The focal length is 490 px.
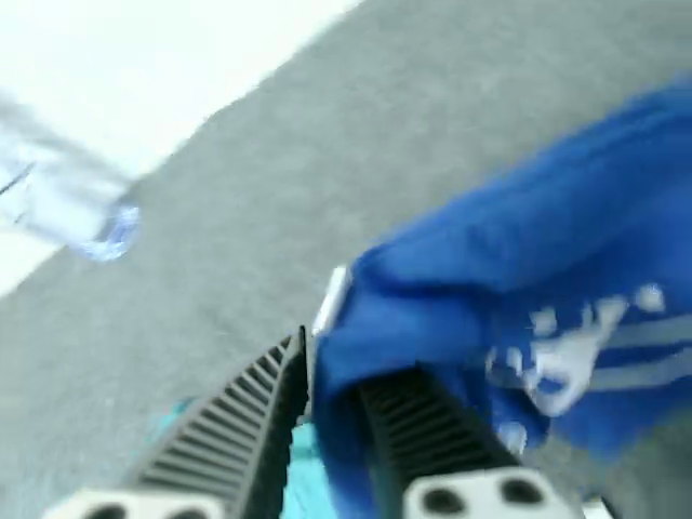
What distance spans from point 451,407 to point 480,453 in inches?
0.57

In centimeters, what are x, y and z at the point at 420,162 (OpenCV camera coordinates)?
(5.7, -7.3, 36.1)

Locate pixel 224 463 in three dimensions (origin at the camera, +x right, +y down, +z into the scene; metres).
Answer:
(-0.020, 0.034, 0.083)

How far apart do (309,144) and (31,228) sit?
0.263 meters

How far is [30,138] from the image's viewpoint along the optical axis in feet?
1.416

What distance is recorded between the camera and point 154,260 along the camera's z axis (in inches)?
17.99

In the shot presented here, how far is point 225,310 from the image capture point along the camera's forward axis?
15.61 inches

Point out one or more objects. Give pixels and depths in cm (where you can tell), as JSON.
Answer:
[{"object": "bottle", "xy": [65, 204], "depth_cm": 44.2}, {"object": "blue shirt", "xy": [519, 291]}]

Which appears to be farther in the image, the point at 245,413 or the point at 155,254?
the point at 155,254

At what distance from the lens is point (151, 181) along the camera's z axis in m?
0.500

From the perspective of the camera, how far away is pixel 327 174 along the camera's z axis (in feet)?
1.306

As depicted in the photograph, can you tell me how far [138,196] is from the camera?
50.1 cm

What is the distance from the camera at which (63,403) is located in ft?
1.469

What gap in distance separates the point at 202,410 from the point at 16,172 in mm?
408

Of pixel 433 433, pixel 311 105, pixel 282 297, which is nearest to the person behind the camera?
pixel 433 433

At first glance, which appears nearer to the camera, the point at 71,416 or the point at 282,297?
the point at 282,297

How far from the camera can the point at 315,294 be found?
1.190 ft

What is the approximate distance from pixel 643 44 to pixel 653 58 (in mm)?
14
